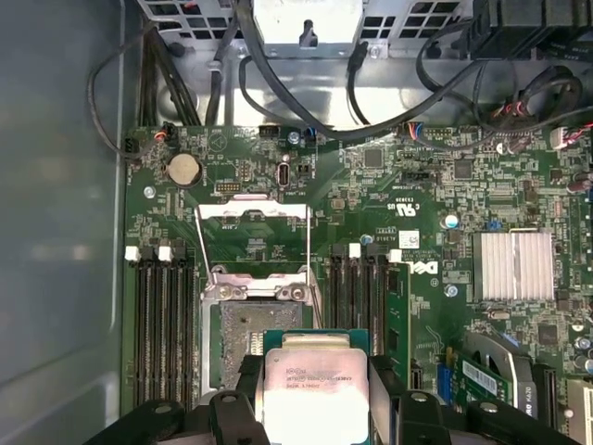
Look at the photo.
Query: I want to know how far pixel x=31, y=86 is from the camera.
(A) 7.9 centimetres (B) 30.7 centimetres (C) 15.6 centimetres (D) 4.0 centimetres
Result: C
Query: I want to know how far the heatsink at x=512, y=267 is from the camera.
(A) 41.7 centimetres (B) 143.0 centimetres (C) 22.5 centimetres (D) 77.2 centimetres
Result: C
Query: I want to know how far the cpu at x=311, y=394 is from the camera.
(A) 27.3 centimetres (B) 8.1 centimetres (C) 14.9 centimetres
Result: C
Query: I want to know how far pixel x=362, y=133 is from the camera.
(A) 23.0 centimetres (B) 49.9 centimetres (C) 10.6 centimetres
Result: A
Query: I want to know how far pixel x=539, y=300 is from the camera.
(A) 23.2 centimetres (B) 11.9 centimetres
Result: A
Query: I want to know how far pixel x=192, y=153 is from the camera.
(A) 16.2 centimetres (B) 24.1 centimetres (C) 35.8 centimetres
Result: B
